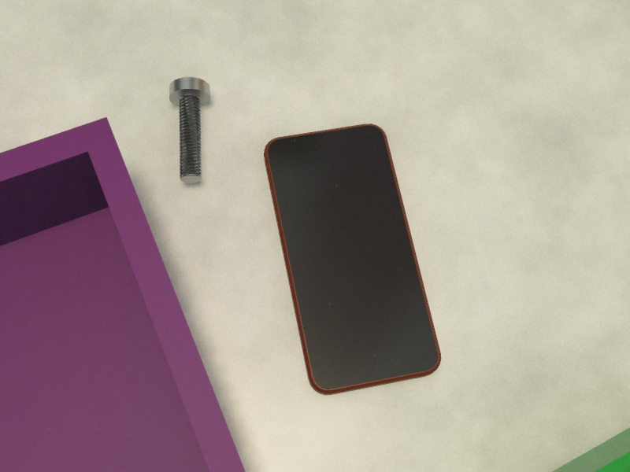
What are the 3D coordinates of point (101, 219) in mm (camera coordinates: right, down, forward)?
(-115, -9, 467)

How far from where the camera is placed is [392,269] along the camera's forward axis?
1.523ft

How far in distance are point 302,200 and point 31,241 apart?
0.479ft

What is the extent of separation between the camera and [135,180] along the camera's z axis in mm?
479

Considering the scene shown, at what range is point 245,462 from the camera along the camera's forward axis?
0.434 metres

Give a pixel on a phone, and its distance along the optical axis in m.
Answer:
[350, 259], 0.464 m

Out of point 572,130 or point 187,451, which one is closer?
point 187,451

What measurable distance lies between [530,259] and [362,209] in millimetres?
98

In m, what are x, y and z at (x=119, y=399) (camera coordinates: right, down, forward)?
(-0.099, 0.082, 0.437)

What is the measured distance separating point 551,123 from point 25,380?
0.325m

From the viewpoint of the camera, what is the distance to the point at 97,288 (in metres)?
0.454

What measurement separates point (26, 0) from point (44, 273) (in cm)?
17.0

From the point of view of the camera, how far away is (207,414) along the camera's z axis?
0.367m

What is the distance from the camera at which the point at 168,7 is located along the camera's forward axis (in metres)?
0.515

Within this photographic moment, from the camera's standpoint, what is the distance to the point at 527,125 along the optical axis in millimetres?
508

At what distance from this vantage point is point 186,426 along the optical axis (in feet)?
1.427

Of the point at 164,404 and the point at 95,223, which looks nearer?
the point at 164,404
